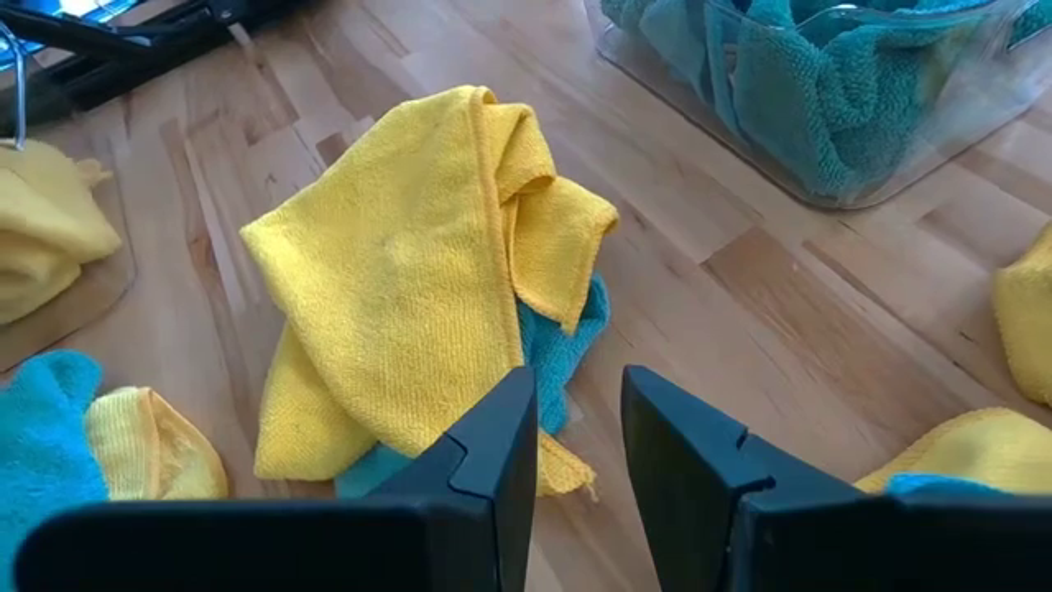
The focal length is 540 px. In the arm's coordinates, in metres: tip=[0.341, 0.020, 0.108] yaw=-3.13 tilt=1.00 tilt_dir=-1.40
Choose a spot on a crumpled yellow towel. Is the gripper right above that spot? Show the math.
Crumpled yellow towel: pixel (413, 265)
Where the gripper would land: (636, 522)
Offset right in the image ≈ -0.083 m
Offset up in the image ≈ 0.101 m
Image right, in the arm's axes = (cos(yaw), sin(yaw)) = (cos(-3.13), sin(-3.13)) = (-1.000, -0.012)
Image up, in the arm's axes = (-sin(yaw), cos(yaw)) = (0.012, -1.000)
Move = offset right × image right + offset up × image up = -0.083 × (-1.000, -0.012) + 0.101 × (0.012, -1.000) = (0.084, -0.100) m
Target = tip + move = (0.341, 0.020) + (0.084, -0.100) = (0.425, -0.080) m
Distance to move = √(0.084² + (-0.100)²) = 0.131 m
Lined up (within 0.02 m)? 0.131 ≥ 0.02, so no
